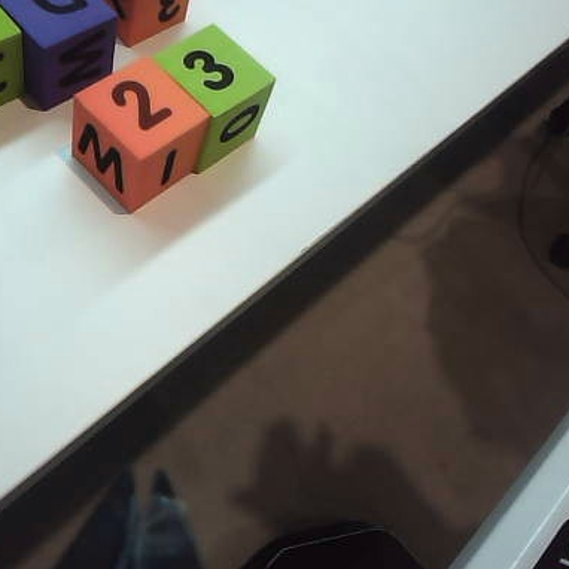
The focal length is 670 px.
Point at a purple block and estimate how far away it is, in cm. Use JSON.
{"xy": [66, 23], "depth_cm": 36.4}
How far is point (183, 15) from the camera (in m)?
0.45
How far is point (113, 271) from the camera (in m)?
0.35
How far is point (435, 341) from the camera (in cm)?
121.7
